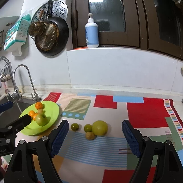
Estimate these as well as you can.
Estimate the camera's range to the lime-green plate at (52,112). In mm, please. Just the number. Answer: 348
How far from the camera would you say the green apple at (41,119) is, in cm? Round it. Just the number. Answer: 27
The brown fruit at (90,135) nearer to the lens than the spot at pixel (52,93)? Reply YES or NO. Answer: YES.
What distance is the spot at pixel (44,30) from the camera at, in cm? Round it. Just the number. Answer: 31
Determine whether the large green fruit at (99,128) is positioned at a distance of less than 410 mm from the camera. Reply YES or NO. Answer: YES.
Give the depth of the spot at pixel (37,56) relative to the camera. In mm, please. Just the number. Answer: 441
